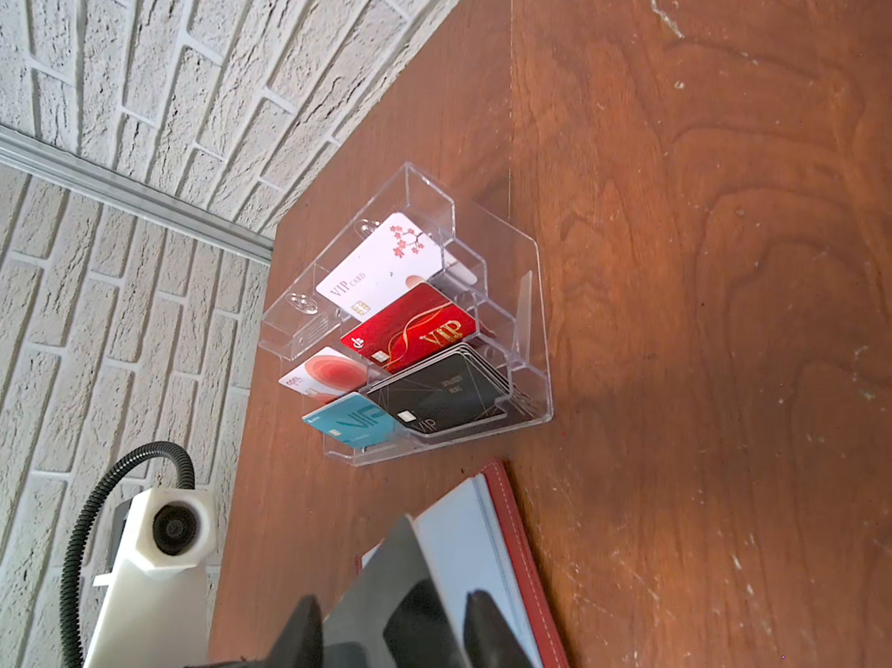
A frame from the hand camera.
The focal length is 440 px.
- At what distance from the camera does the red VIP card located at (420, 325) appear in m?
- about 0.248 m
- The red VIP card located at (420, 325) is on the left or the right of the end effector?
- right
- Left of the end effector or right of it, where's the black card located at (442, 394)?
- right
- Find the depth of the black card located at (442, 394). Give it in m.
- about 0.249 m
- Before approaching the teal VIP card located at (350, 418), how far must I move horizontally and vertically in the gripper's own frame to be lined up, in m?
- 0.028 m to the left / 0.092 m down
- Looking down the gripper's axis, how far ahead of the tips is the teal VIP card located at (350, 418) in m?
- about 0.216 m
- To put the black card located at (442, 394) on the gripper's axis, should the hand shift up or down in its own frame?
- down
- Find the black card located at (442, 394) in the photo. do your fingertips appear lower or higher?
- lower
